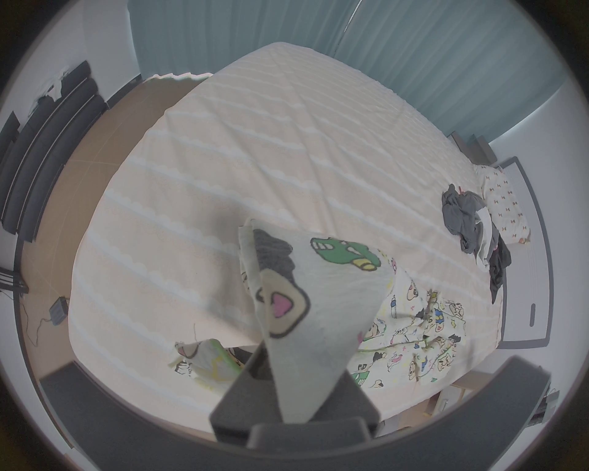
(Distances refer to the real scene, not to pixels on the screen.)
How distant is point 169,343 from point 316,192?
12.58 inches

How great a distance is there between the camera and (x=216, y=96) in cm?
28.4

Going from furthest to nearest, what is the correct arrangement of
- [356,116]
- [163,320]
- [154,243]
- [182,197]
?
[356,116] → [182,197] → [154,243] → [163,320]

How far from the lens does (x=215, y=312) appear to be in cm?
18.2

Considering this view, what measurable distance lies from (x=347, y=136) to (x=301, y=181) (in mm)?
213

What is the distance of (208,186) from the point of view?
223 mm

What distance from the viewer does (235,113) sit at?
0.28 m

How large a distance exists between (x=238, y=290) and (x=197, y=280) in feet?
0.19

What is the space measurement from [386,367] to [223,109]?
0.58 meters

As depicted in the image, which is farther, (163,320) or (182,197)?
(182,197)

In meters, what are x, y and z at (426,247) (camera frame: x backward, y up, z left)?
(-0.324, -0.029, -0.328)

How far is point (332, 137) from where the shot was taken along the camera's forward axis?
33.0 cm

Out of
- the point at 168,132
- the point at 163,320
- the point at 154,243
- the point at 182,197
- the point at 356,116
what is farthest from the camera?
the point at 356,116

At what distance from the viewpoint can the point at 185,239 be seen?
19.5 centimetres

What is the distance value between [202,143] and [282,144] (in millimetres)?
150

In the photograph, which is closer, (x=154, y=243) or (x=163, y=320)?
(x=163, y=320)

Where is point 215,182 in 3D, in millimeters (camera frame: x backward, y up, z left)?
(-227, 83, 123)

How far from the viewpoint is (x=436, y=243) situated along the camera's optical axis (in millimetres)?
344

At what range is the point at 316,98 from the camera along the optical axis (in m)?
0.37

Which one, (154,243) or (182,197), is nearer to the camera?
(154,243)

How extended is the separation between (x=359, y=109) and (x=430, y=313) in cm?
61.3

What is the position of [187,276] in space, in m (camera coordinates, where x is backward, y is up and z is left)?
(-0.184, -0.054, 0.142)

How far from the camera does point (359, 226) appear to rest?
0.28 m
